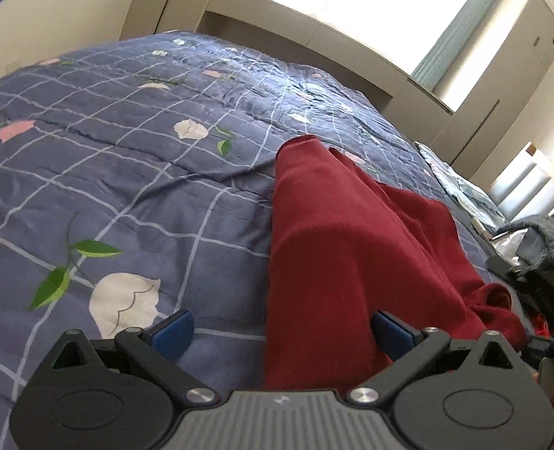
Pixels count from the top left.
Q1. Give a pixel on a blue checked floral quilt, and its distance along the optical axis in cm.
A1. column 129, row 144, 24.1cm

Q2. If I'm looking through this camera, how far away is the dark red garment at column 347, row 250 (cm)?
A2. 15.1cm

